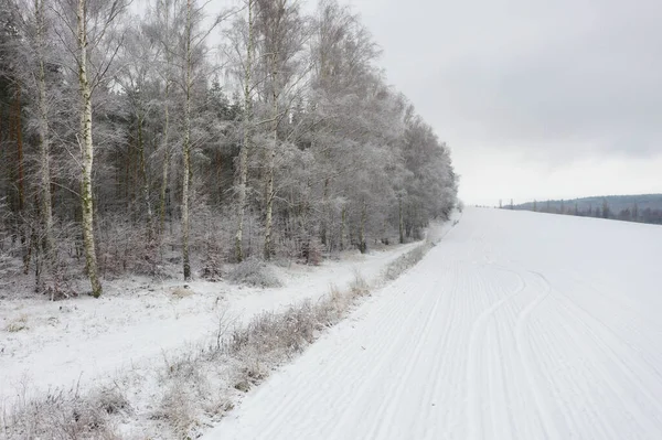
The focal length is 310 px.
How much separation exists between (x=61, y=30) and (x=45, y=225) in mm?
6219

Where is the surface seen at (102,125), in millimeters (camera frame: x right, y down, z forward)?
(-9053, -3752, 12344)

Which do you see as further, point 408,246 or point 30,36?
point 408,246

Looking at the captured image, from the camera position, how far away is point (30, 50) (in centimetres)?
952

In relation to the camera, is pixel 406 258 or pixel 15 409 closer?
pixel 15 409

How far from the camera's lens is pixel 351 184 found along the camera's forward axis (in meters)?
18.8

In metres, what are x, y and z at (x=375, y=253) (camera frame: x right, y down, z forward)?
(3.28, 2.43, 22.92)

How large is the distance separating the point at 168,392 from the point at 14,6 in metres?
12.8

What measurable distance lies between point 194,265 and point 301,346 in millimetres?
10504

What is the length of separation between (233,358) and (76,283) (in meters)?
7.40

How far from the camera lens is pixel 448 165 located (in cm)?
4581

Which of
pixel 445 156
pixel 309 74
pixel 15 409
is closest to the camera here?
pixel 15 409

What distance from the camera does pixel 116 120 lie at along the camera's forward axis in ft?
61.5

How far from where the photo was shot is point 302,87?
13906mm

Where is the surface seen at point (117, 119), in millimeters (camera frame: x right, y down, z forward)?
(-13369, -6287, 19547)

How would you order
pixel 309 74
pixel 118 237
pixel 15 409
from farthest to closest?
pixel 309 74
pixel 118 237
pixel 15 409

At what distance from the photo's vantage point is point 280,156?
13.4 meters

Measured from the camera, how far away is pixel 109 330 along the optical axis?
22.7ft

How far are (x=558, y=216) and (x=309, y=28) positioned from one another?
52624mm

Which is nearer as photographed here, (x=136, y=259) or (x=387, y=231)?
(x=136, y=259)

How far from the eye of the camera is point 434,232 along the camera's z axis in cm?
3994

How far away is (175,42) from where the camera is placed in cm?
1282

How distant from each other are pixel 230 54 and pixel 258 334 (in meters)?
11.7
